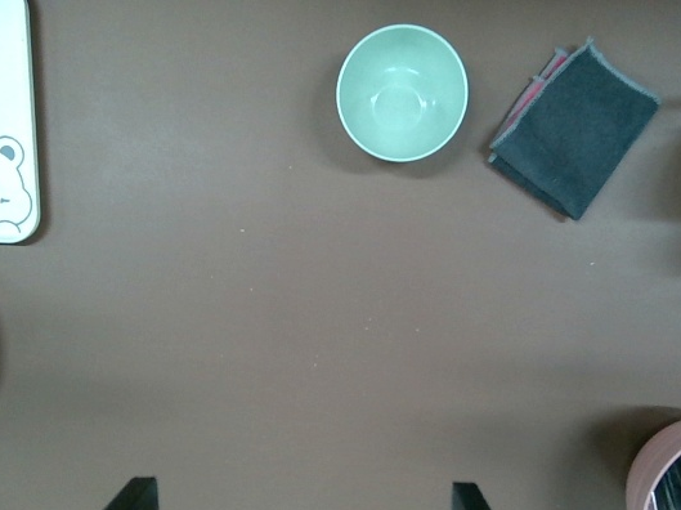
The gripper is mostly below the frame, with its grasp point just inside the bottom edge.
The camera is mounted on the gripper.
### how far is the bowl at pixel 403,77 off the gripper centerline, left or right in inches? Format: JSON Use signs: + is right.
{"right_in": 2.9}

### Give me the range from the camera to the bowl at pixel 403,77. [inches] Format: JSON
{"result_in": 19.0}

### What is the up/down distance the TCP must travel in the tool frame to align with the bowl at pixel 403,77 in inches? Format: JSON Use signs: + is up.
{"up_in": 9.8}

